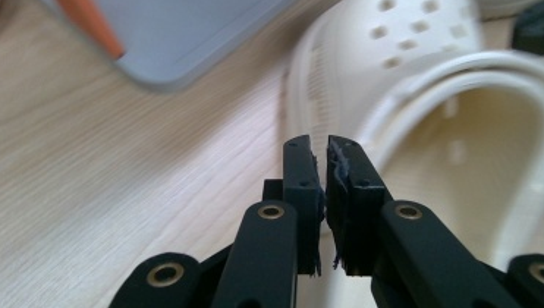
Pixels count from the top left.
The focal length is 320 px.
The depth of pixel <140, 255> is 6.0 in.
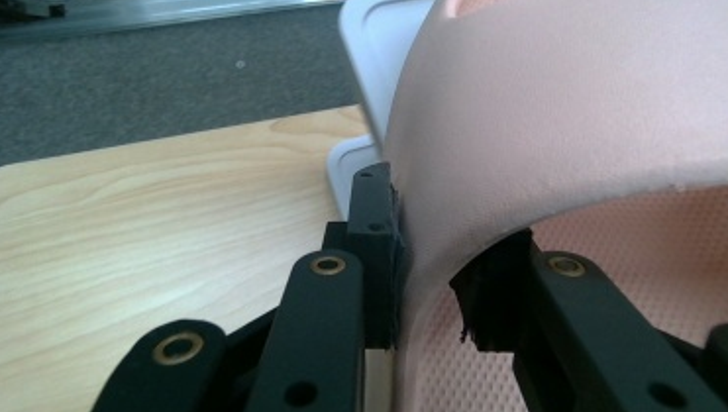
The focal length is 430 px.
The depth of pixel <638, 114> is 2.5 in.
